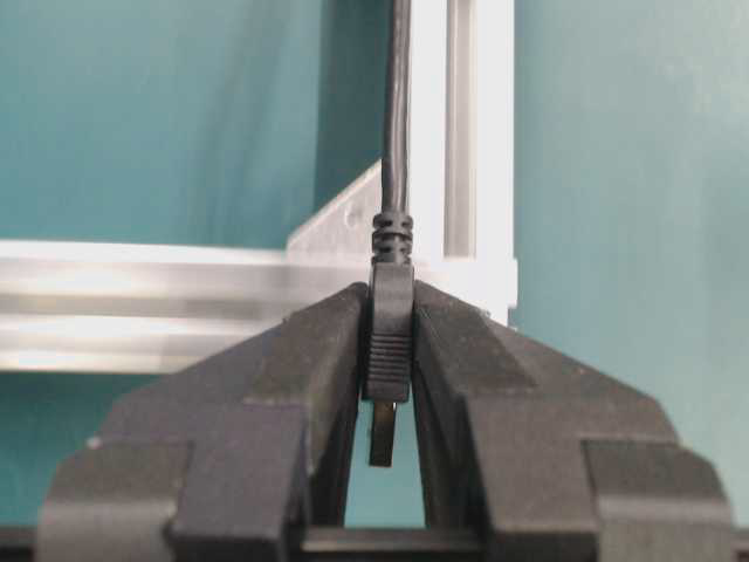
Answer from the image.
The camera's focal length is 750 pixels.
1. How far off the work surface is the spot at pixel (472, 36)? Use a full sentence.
The spot at pixel (472, 36) is 27 mm above the work surface.
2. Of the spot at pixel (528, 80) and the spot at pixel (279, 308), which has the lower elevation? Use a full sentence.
Of the spot at pixel (528, 80) and the spot at pixel (279, 308), the spot at pixel (528, 80) is lower.
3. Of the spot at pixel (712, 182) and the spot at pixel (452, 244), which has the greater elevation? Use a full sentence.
The one that's higher is the spot at pixel (452, 244).
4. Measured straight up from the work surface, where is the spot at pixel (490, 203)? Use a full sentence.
Relative to the work surface, the height of the spot at pixel (490, 203) is 29 mm.
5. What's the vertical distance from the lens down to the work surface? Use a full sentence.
The camera is 214 mm above the work surface.
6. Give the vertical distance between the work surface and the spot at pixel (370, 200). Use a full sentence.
The spot at pixel (370, 200) is 27 mm above the work surface.
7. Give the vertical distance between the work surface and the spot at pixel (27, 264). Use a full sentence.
Measured up from the work surface, the spot at pixel (27, 264) is at 29 mm.
